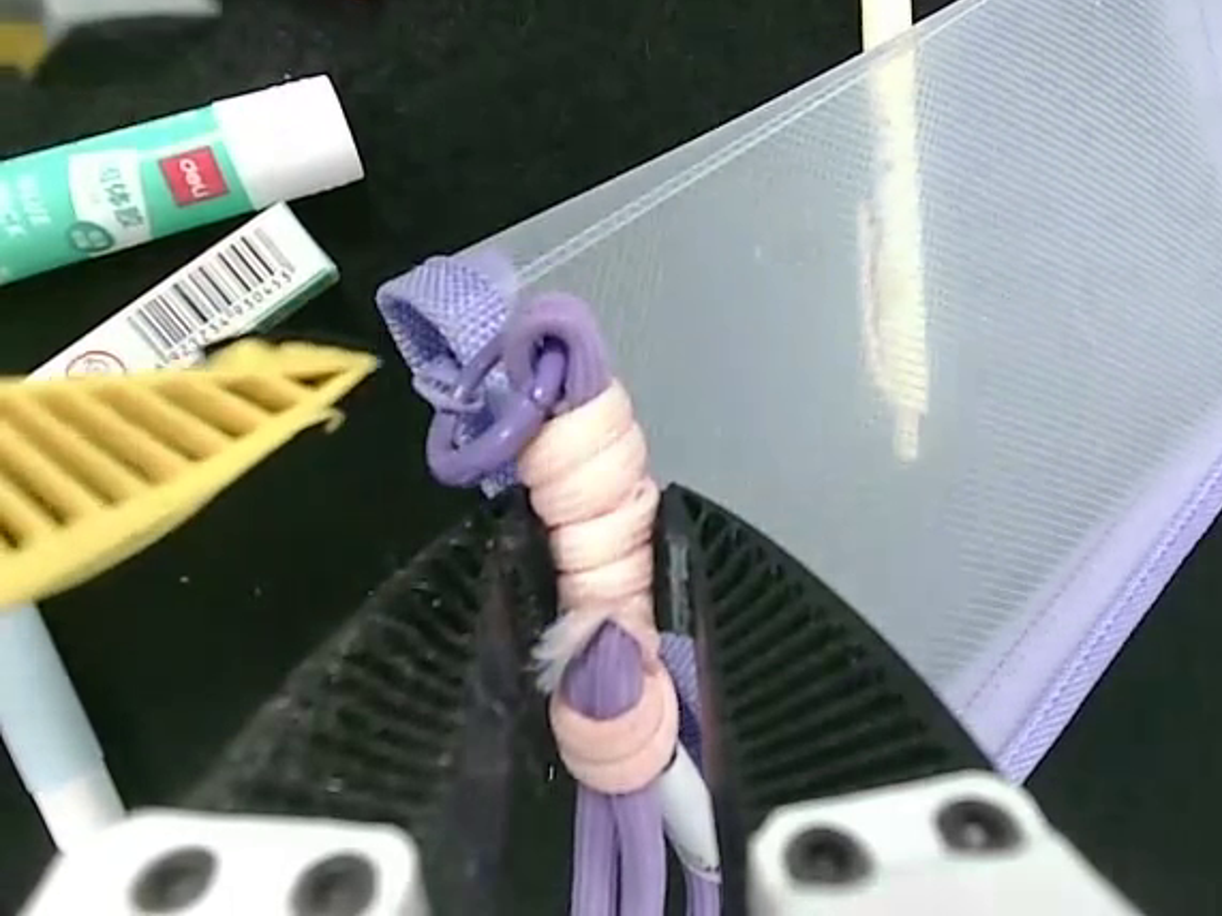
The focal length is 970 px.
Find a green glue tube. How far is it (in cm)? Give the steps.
Position in the image: (120, 189)
Endpoints: (152, 122), (182, 229)
Apparent span = √((182 - 152)² + (229 - 122)²) = 111 px
Real span ≈ 1.9 cm
Distance from the camera = focal length × real span / apparent span = 970 × 1.9 / 111 = 16.6 cm
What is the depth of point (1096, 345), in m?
0.236
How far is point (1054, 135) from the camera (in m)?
0.237
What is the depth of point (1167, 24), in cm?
24.7
